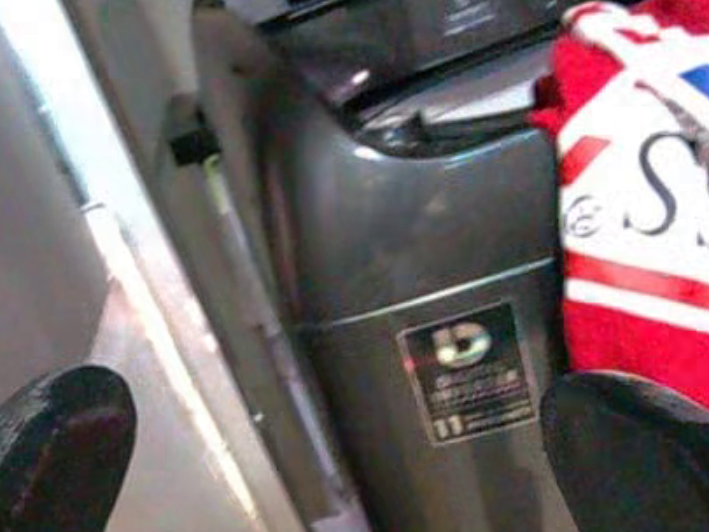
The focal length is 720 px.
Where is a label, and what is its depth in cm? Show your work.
Position in the image: (464, 364)
Edges: (413, 391), (524, 360)
Size in the image = √((524 − 413)² + (391 − 360)²) = 115 px
Physical size ≈ 5.3 cm
Distance from the camera = focal length × physical size ÷ size in the image = 720 × 5.3 ÷ 115 = 33.2 cm
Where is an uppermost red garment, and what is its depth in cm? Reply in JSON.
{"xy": [674, 300], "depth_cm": 28.5}
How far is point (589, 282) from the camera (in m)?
0.299
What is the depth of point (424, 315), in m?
0.322
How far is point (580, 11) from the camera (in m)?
0.305
